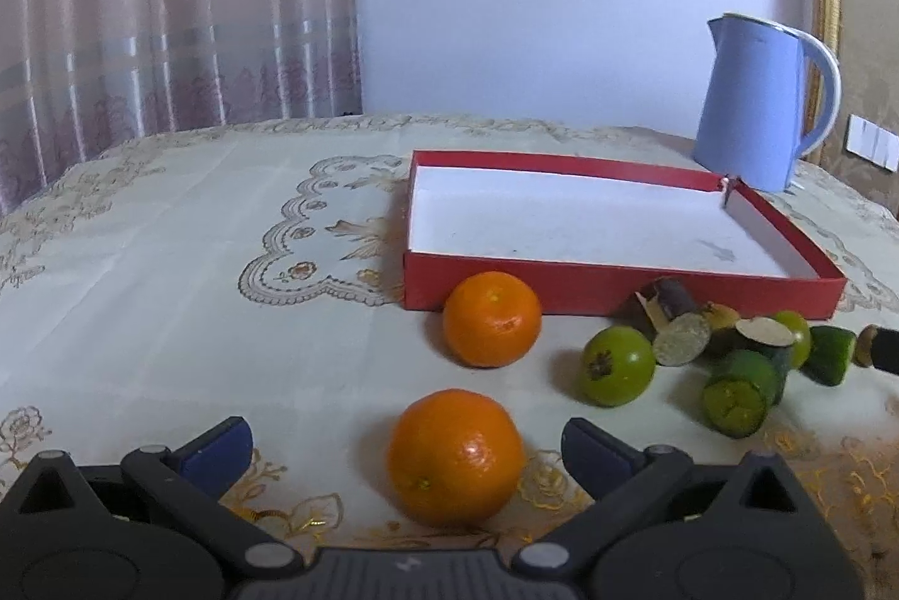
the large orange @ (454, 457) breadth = 4.2 centimeters
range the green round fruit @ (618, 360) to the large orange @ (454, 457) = 8.9 centimeters
